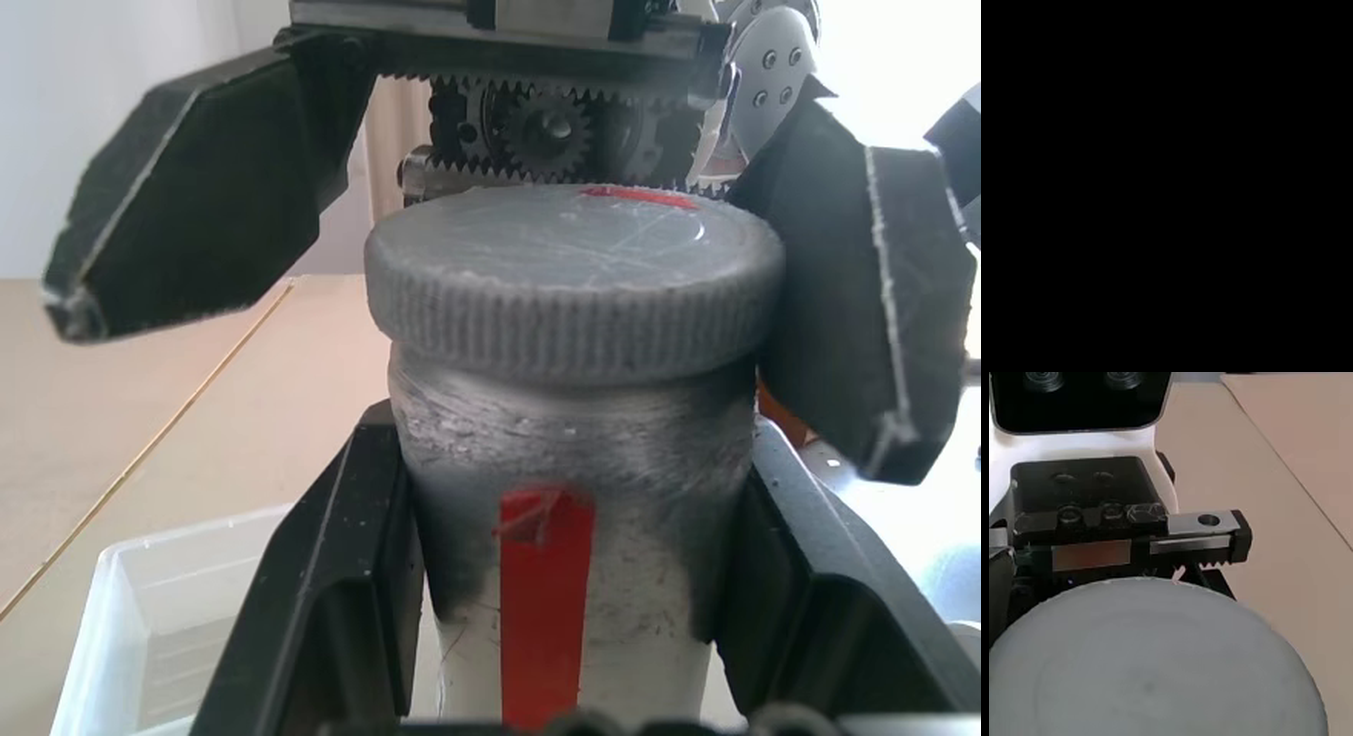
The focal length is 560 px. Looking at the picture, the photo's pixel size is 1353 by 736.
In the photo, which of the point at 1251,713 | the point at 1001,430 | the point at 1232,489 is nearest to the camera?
the point at 1251,713

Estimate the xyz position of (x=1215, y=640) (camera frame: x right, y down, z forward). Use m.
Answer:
(0.006, 0.013, 0.082)

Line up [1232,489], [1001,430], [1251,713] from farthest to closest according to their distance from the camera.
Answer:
[1232,489] → [1001,430] → [1251,713]

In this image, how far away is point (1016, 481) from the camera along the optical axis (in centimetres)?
13.9

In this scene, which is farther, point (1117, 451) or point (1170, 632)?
point (1117, 451)

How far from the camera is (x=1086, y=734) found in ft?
0.228

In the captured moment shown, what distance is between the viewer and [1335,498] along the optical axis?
0.496 meters

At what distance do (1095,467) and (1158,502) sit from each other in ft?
0.069

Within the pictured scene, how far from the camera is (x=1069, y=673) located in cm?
7.5

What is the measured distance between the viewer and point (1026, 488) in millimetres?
135

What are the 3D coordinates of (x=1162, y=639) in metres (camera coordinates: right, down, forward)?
(-0.001, 0.012, 0.081)

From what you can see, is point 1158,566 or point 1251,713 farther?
point 1158,566

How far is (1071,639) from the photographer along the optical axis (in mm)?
80

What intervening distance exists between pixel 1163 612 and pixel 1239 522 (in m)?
0.063

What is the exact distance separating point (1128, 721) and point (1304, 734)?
2.3 cm

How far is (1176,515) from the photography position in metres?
0.142

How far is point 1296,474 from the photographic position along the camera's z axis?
519 mm

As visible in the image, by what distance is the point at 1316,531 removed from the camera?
0.454m

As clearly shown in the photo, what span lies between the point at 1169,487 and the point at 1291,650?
0.083 meters

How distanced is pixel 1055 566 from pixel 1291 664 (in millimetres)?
65

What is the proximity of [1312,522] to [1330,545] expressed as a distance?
29mm

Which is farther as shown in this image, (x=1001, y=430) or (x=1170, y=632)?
(x=1001, y=430)

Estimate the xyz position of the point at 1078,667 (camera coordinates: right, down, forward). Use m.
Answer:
(-0.012, 0.015, 0.076)
